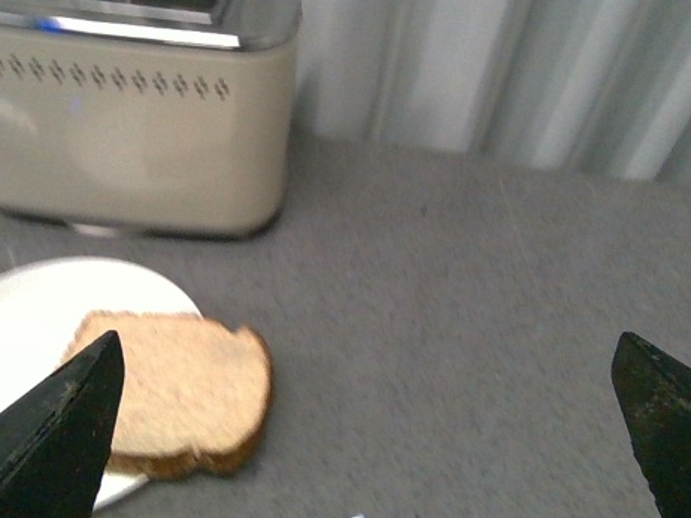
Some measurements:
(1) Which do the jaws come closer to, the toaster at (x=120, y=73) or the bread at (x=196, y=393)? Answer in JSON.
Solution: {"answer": "bread"}
